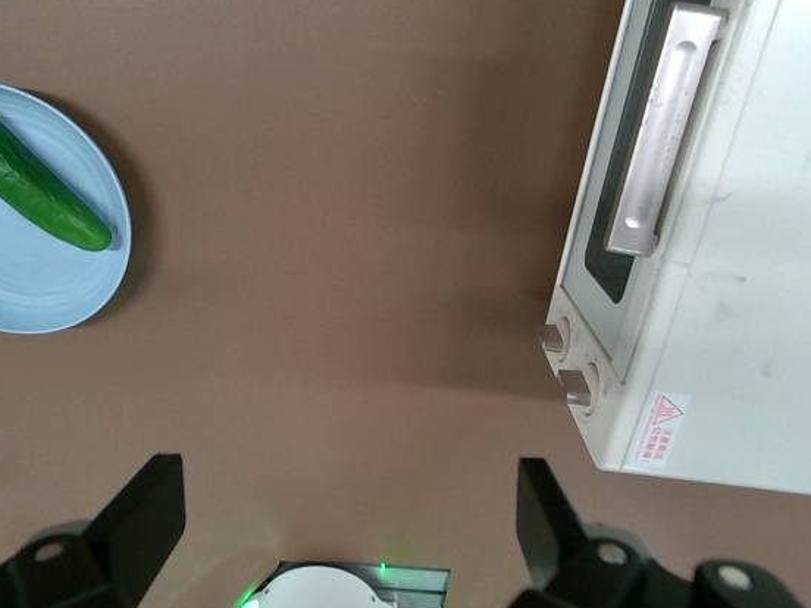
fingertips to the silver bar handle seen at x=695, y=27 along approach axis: 150 mm
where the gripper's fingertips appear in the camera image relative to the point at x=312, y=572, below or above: Above
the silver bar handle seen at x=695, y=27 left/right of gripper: Right
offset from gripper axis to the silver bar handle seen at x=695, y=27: Right 160 mm / up 155 mm
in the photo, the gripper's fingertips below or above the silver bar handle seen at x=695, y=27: Below
